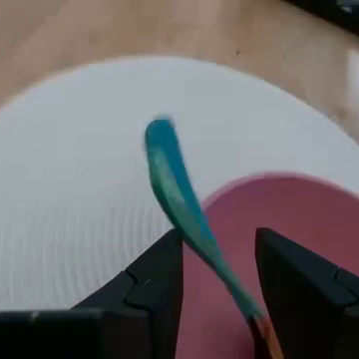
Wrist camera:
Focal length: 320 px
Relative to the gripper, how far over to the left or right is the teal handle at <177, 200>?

Approximately 13 millimeters left.

